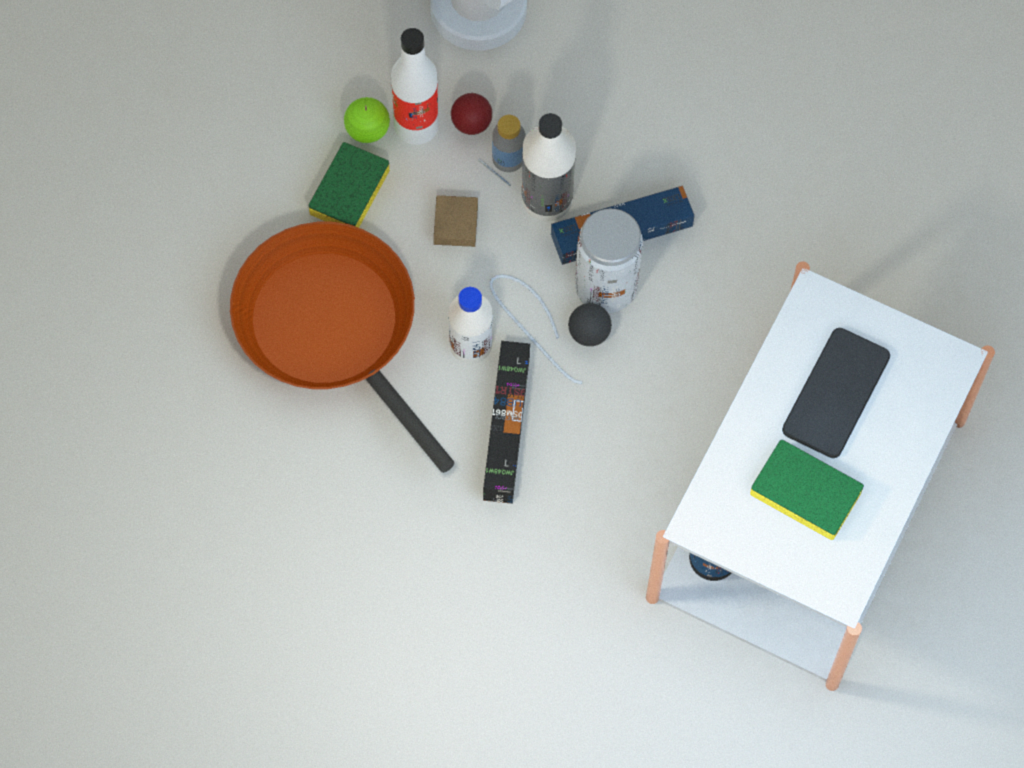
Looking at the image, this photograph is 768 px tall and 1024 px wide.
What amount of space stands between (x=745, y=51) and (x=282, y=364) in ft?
2.552

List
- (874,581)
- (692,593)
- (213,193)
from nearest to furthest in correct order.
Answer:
(874,581) < (692,593) < (213,193)

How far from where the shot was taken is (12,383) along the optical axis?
356.1cm

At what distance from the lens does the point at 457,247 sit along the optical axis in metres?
3.644

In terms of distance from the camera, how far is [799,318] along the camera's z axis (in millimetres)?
3362

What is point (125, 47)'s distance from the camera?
375.9 cm

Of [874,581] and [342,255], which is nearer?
[874,581]

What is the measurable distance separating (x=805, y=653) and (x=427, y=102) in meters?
0.871

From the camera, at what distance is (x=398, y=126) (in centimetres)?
368.0

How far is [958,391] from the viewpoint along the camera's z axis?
3326mm

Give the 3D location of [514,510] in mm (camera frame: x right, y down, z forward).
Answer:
(3, 161, 3498)

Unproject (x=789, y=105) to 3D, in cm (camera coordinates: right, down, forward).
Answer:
(37.7, -37.8, 373.3)

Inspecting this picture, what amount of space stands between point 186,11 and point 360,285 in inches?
19.13

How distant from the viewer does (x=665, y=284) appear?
362.6 centimetres

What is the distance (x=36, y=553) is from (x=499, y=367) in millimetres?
632

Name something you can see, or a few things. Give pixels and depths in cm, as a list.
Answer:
- bottle (414, 91): 357.4 cm
- box (506, 422): 349.8 cm

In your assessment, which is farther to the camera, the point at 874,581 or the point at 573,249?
the point at 573,249

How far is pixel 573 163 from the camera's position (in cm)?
355.4
